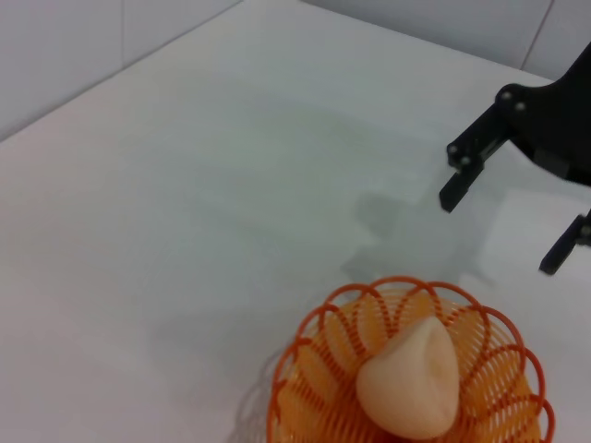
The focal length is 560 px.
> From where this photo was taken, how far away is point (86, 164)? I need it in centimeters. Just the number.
44.2
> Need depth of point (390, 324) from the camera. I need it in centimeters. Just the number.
32.9
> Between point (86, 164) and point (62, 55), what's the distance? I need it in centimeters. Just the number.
10.5
